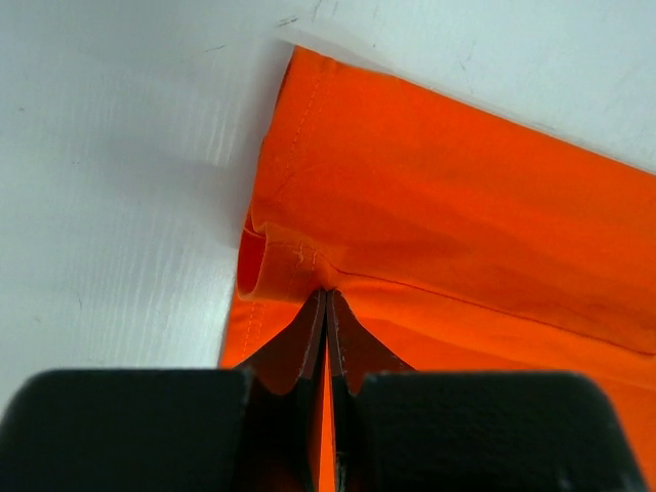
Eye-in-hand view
### Judging by depth only, is the spot at pixel (226, 123) nearer to the viewer than the spot at pixel (601, 106)?
(A) Yes
(B) No
A

### How far from the camera would you say the spot at pixel (233, 122) is?
(A) 850 mm
(B) 1843 mm
(C) 392 mm
(D) 181 mm
D

### does the camera sit more than 100 mm from the spot at pixel (108, 50)
(A) No
(B) Yes
B

### Would the spot at pixel (161, 243) be more than 400 mm from the camera in this shot?
(A) Yes
(B) No
B

### Please identify which of the spot at pixel (541, 187) and the spot at pixel (54, 74) is nearest the camera.
(A) the spot at pixel (54, 74)
(B) the spot at pixel (541, 187)
A

